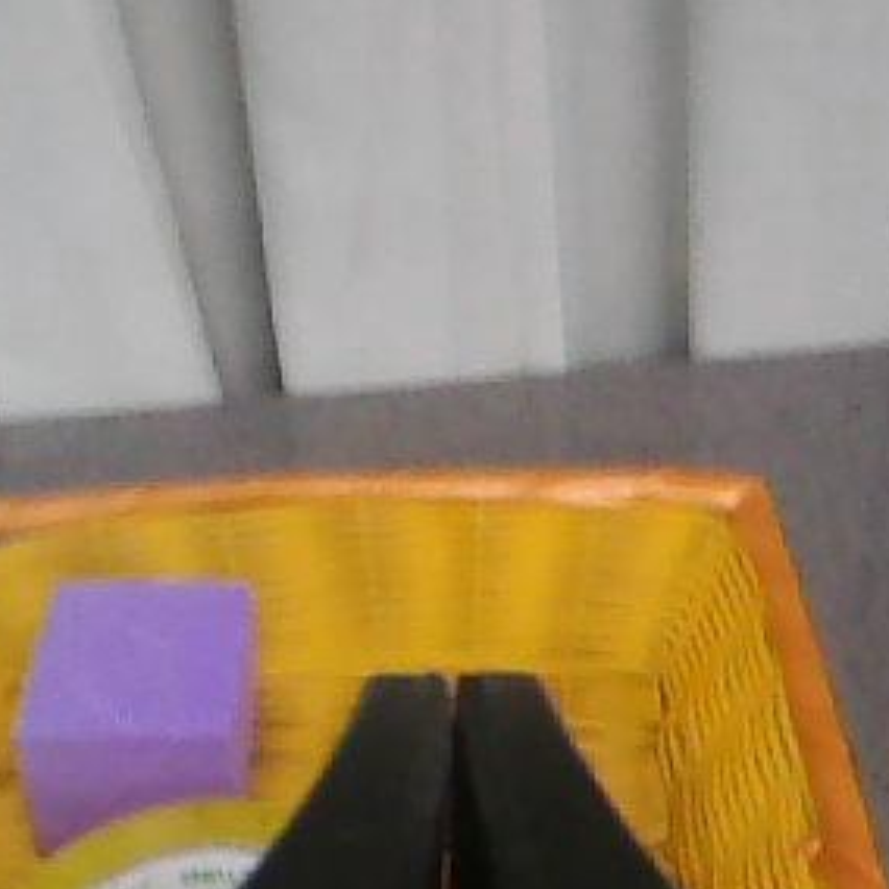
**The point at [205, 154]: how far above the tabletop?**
around 0.112 m

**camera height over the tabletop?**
around 0.377 m

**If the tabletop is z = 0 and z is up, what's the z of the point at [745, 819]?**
around 0.038 m

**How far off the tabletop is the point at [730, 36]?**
around 0.156 m

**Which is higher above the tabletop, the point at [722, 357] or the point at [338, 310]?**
the point at [338, 310]

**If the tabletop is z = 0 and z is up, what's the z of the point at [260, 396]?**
around 0.000 m

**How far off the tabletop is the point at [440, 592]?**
around 0.031 m

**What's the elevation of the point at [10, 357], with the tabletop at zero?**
around 0.031 m

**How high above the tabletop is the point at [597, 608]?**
around 0.025 m

